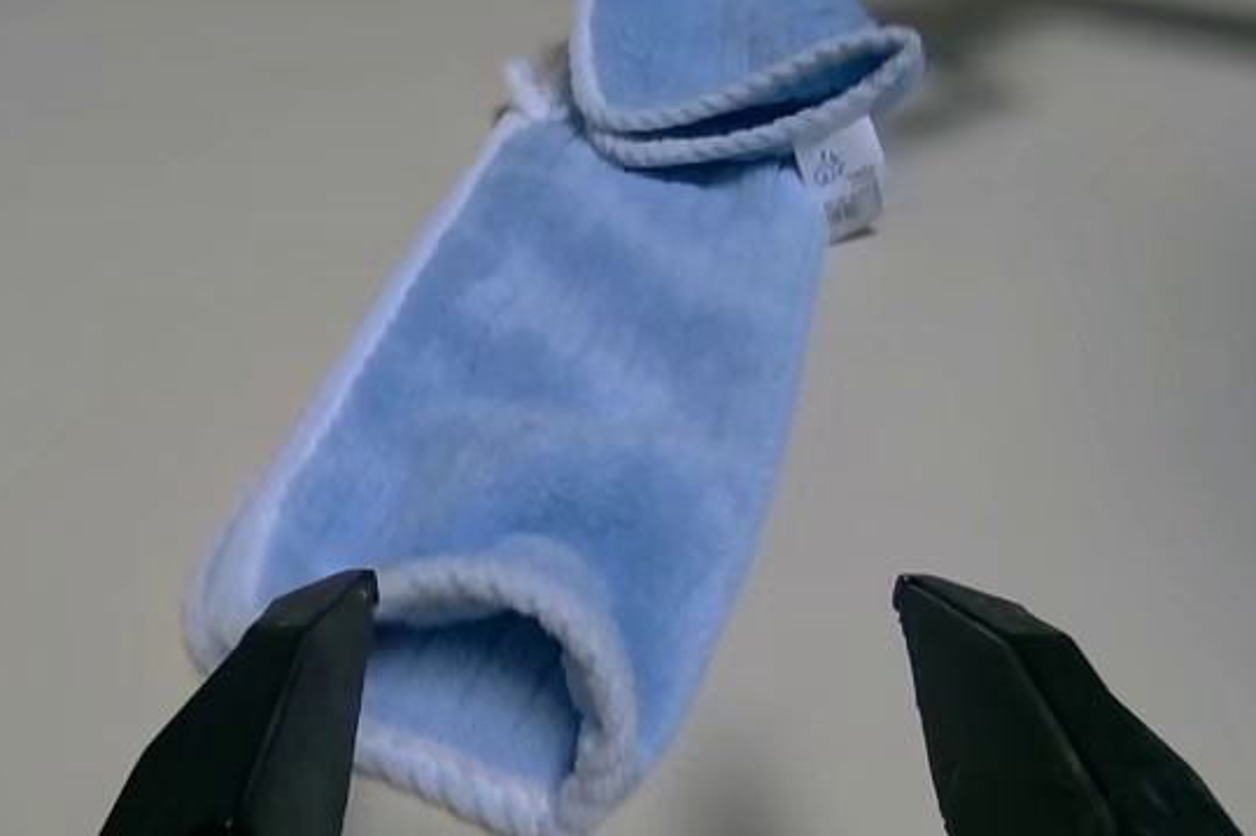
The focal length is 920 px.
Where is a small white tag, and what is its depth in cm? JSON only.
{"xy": [842, 168], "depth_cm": 22.1}
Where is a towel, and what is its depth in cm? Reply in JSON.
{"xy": [527, 390], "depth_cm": 18.7}
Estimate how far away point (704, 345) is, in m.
0.198
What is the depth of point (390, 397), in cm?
18.5
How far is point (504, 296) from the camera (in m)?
0.198
